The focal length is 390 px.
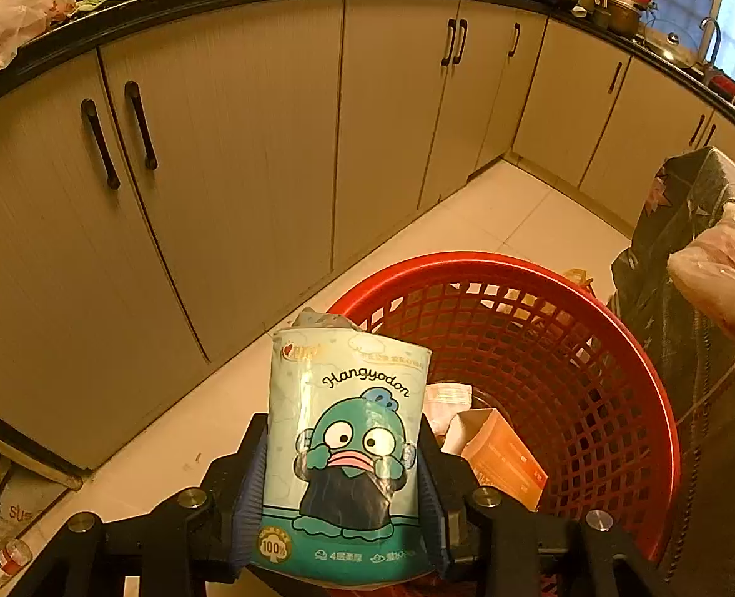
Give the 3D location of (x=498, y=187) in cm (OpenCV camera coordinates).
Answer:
(52.1, -44.7, 143.0)

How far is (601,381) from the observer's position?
200mm

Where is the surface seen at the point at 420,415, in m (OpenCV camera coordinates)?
(0.015, 0.033, 0.105)

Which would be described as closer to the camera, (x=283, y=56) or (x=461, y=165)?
(x=283, y=56)

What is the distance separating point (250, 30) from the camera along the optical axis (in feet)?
1.316

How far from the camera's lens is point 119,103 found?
329 millimetres

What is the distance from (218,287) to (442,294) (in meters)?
0.549

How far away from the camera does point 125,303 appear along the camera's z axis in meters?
0.502

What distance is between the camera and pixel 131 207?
16.79 inches

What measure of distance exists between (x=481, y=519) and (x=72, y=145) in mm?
478

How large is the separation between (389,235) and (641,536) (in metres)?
1.050

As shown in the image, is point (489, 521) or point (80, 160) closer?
point (489, 521)

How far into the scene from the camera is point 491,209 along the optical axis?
1.328m

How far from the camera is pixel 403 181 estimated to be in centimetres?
98.2

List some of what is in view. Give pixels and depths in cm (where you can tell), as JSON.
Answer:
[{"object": "tiled floor", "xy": [499, 216], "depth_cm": 130.8}, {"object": "teal tissue pack", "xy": [343, 459], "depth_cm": 9.0}, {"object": "orange carton", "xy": [505, 453], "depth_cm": 18.5}, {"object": "red mesh basket", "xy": [624, 347]}]

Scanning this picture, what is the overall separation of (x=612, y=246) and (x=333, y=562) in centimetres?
160.3

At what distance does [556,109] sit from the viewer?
4.201 ft

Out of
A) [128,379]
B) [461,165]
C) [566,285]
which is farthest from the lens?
[461,165]
